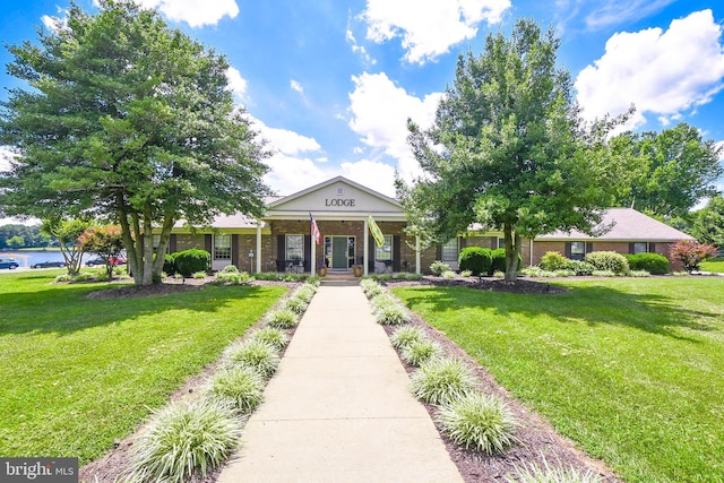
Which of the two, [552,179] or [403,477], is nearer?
[403,477]

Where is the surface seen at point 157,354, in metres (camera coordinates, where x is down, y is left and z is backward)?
(1.85, 3.33, -5.10)

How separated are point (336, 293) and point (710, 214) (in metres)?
40.6

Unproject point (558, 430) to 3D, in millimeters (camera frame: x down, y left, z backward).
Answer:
(1929, -2004, -3189)

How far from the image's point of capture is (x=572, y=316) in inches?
305

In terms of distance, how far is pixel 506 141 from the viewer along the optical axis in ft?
31.4

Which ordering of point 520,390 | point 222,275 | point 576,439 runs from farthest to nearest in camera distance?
point 222,275, point 520,390, point 576,439

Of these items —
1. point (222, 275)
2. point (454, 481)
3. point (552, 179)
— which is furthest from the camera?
point (222, 275)

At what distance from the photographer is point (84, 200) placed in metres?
9.84

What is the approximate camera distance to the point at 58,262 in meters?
28.9

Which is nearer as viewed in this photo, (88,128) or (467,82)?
(88,128)

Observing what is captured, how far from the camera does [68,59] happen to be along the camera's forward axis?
964 centimetres

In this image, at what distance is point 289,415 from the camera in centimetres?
353

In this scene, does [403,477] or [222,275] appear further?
[222,275]

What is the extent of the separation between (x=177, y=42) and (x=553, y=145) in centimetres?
1278

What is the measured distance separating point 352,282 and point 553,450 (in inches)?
486

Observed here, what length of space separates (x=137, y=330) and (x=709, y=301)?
15.6 meters

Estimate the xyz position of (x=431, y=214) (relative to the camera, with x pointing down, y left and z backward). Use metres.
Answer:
(-1.09, -2.78, -12.50)

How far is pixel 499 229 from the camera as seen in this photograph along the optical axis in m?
12.4

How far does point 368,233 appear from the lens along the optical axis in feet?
55.8

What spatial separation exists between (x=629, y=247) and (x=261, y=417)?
2391 cm

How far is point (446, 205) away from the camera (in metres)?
11.3

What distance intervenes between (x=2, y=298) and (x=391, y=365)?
43.3ft
